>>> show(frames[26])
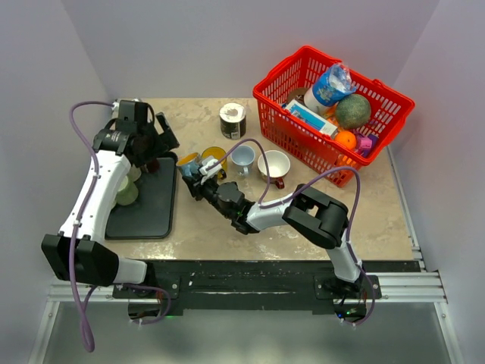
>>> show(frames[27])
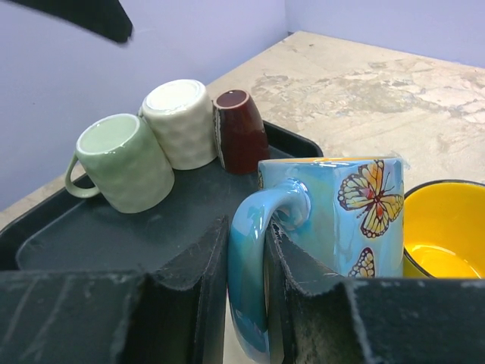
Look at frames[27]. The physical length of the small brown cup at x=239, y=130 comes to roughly 3.9 in.
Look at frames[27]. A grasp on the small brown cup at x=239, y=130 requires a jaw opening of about 2.3 in.
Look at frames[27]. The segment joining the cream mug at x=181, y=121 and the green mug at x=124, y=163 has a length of 3.1 in.
